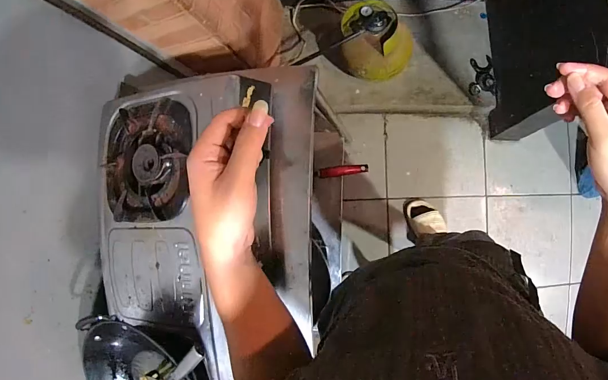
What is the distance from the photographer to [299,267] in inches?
26.17

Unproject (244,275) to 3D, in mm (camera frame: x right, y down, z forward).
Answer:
(-55, 74, 301)

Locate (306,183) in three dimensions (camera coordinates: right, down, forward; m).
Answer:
(0.004, -0.013, 0.682)

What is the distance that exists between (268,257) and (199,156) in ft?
1.31

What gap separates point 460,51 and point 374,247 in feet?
2.92

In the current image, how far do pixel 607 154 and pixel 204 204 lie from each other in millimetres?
326

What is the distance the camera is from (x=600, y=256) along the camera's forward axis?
0.24m

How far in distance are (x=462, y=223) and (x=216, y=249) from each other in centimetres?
125.7

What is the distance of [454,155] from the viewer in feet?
4.32

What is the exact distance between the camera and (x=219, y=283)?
29.4cm

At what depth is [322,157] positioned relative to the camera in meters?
1.32

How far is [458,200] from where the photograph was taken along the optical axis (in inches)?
52.22

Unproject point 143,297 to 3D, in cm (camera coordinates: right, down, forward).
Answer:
(-32.9, 19.7, 61.7)

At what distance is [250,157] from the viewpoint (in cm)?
26.4

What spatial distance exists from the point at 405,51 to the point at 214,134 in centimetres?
106.0

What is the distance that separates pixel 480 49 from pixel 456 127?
1.173ft

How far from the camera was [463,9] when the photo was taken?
122.3 centimetres

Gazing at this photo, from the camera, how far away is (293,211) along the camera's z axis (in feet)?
2.27
